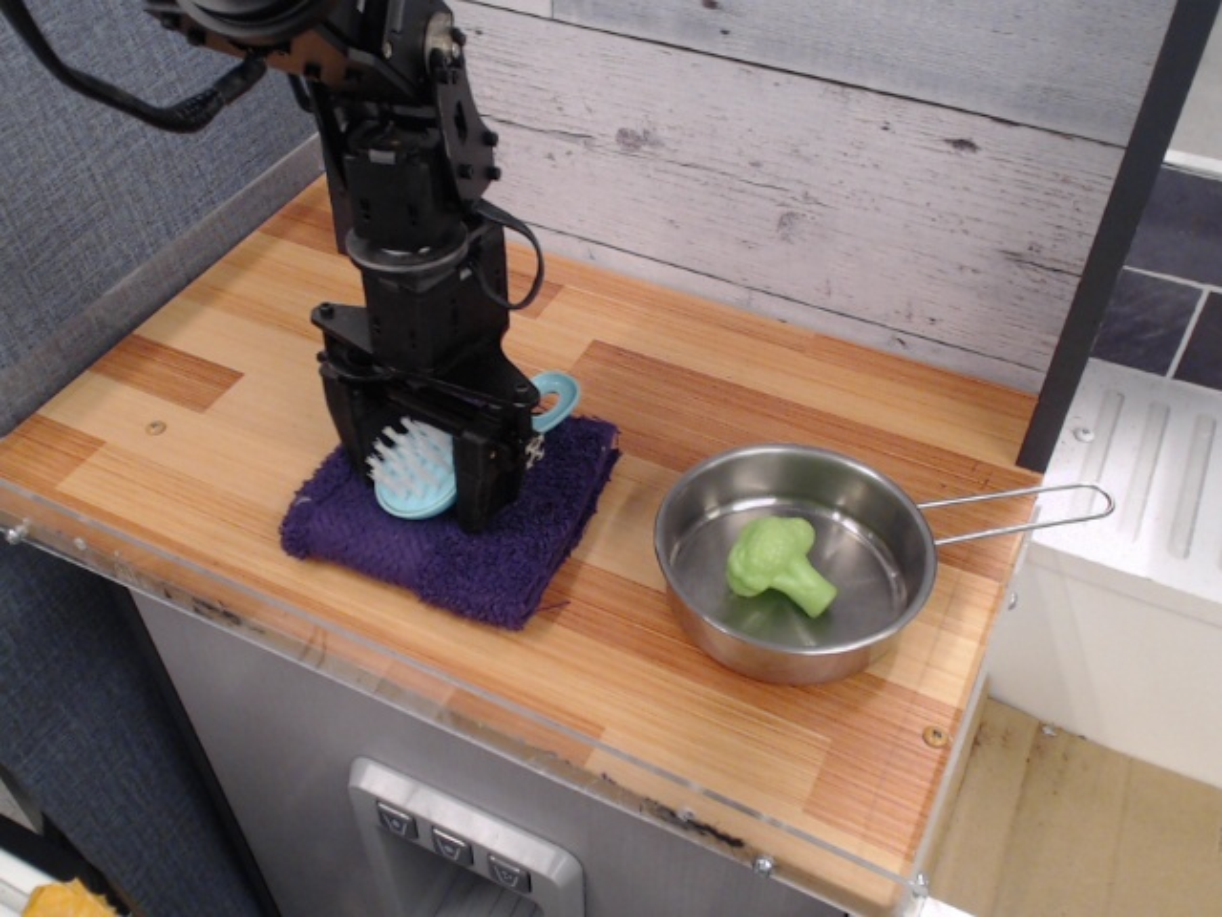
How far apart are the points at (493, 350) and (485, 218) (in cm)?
4.6
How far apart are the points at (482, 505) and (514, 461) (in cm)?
2.3
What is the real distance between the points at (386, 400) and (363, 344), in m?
0.026
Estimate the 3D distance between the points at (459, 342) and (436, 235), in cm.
4.5
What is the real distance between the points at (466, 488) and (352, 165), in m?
0.118
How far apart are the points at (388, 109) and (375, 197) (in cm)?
3.5
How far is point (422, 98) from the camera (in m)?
0.336
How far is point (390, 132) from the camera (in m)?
0.364
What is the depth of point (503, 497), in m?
0.435
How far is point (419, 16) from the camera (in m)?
0.321
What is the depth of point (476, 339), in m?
0.413
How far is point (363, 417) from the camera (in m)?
0.441
